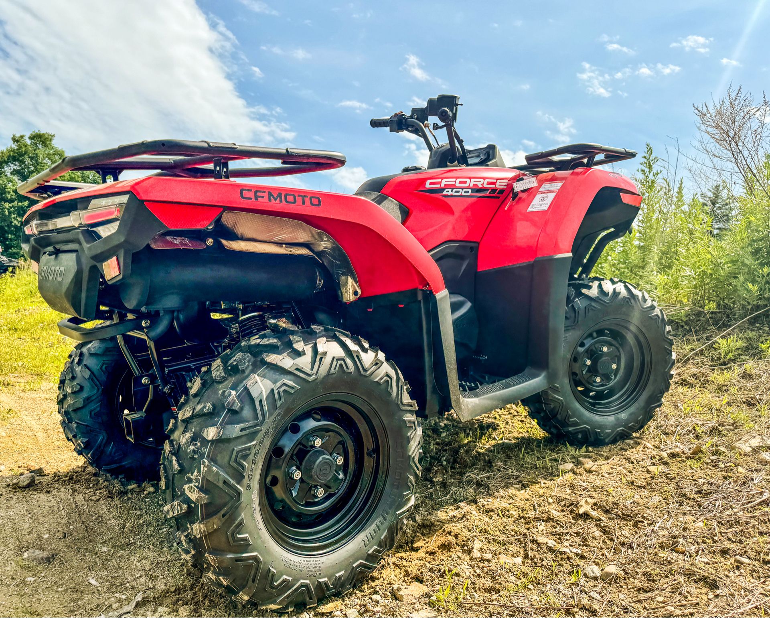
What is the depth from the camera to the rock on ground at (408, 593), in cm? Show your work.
Opposite edges: (393, 595), (428, 589)
Real span parallel to the image plane ≈ 14.0 cm
Apparent span = √((428 - 393)² + (595 - 589)²) = 36 px
Focal length ≈ 560 px
Depth = focal length · real span / apparent span = 560 · 14.0 / 36 = 217.8 cm
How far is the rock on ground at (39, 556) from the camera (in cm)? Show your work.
Opposite edges: (23, 554), (52, 560)
Real span parallel to the image plane ≈ 13.6 cm
Apparent span = √((52 - 23)² + (560 - 554)²) = 30 px
Depth = focal length · real span / apparent span = 560 · 13.6 / 30 = 253.9 cm
